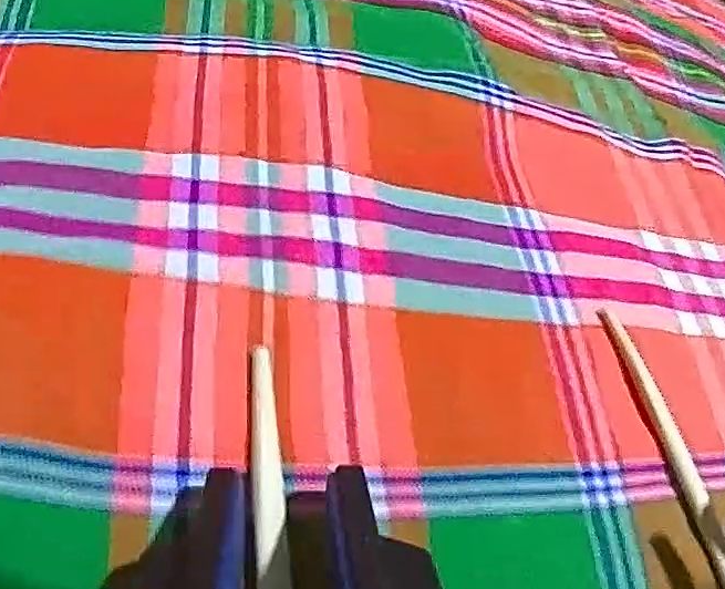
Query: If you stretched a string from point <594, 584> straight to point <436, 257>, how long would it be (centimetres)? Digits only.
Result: 9.2
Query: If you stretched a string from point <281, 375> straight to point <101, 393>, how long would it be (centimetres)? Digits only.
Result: 3.8
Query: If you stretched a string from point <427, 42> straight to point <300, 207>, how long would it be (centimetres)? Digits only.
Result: 10.5
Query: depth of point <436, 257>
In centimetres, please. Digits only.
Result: 18.1
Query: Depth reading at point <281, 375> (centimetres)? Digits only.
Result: 14.4
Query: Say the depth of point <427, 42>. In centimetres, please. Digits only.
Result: 24.0
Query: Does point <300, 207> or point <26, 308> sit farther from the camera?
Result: point <300, 207>
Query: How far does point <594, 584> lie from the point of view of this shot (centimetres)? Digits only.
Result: 13.9
